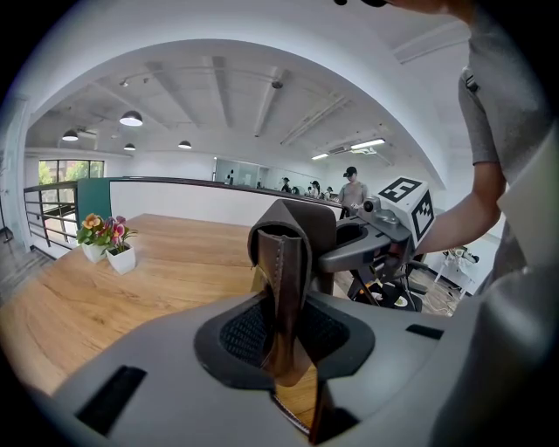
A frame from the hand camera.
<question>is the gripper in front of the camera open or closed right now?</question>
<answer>it's mostly closed, with its fingers around a brown leathery item.</answer>
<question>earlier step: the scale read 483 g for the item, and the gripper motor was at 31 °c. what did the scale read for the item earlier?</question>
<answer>483 g</answer>
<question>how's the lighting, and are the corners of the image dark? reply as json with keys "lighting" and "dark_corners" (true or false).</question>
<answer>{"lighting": "bright", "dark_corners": true}</answer>
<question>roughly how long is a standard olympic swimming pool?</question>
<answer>an olympic swimming pool is 50 metres long.</answer>
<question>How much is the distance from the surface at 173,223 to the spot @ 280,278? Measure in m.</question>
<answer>Estimated: 0.81 metres.</answer>
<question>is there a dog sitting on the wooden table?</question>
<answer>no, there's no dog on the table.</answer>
